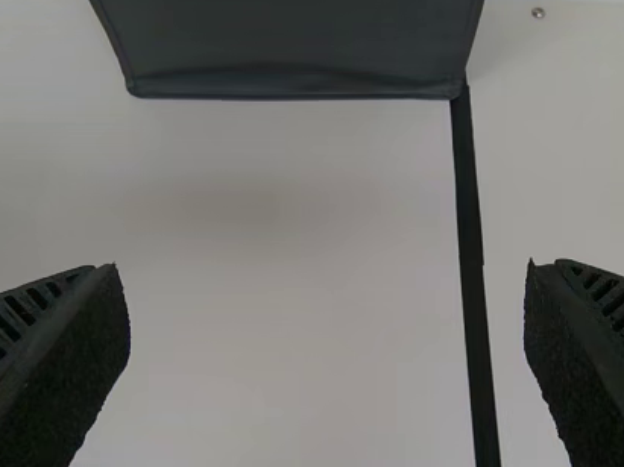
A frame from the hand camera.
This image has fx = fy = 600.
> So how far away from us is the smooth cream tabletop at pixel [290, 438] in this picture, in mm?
Looks like 411 millimeters.
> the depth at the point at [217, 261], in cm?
47.2 centimeters, roughly.
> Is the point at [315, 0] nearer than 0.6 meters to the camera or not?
Yes.
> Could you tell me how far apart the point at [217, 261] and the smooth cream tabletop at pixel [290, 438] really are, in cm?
Straight line: 14.6 centimeters.
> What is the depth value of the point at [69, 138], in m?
I'd estimate 0.528 meters.
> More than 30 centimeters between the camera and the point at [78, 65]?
Yes.
